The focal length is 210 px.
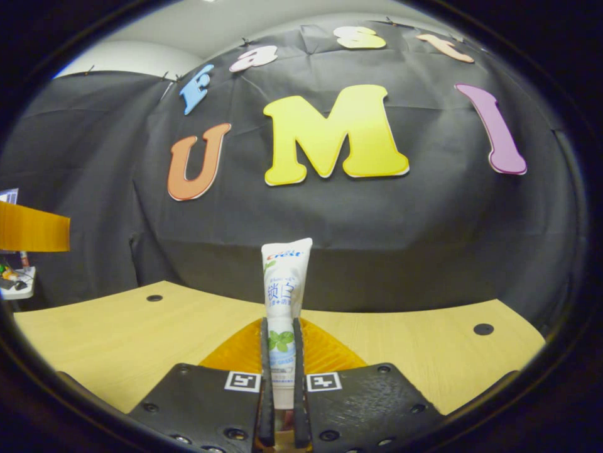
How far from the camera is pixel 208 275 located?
0.512 meters

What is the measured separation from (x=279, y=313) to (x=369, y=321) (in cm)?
31.8

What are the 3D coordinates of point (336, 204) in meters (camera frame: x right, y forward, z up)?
(0.077, 0.431, 0.053)

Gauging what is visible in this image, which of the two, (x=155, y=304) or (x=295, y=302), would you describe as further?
(x=155, y=304)

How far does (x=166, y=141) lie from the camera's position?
0.662m

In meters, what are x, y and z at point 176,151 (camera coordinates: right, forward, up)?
(-0.474, 0.626, 0.334)

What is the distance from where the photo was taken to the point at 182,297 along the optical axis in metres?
0.454

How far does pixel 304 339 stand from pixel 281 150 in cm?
48.5

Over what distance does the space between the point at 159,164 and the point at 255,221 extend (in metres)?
0.588

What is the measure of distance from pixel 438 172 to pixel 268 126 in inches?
17.99

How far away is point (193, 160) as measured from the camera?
585mm

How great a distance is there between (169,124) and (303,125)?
68.6cm

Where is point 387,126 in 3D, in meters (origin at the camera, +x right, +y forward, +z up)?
(0.210, 0.396, 0.270)

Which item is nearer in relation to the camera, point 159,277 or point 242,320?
point 242,320

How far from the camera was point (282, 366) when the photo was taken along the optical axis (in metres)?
0.081

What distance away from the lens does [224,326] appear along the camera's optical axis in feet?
1.105

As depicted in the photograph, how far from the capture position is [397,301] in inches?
15.22

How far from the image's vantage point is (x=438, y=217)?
0.357 meters

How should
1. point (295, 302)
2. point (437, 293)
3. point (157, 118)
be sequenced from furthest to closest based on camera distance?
point (157, 118)
point (437, 293)
point (295, 302)

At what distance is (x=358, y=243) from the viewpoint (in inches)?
16.12

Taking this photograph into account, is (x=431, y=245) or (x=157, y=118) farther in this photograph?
(x=157, y=118)

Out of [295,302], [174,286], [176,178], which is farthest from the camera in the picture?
[176,178]

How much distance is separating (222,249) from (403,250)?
0.436m
